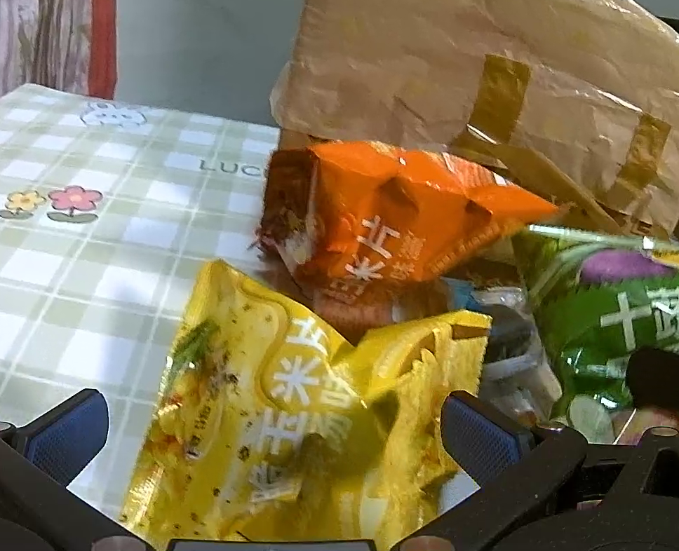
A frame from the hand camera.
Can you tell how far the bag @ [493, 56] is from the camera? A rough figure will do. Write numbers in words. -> Twenty-seven centimetres.
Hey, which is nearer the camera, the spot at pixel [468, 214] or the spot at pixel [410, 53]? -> The spot at pixel [468, 214].
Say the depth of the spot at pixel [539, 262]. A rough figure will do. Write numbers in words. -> Twenty-one centimetres.
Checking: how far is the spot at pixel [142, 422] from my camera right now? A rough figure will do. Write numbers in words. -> Twenty-two centimetres.
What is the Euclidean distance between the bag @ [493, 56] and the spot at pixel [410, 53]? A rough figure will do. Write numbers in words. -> Five centimetres.
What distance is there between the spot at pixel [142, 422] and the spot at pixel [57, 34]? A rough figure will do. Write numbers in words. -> Sixty-four centimetres.
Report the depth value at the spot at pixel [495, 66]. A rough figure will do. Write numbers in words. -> Twenty-seven centimetres.
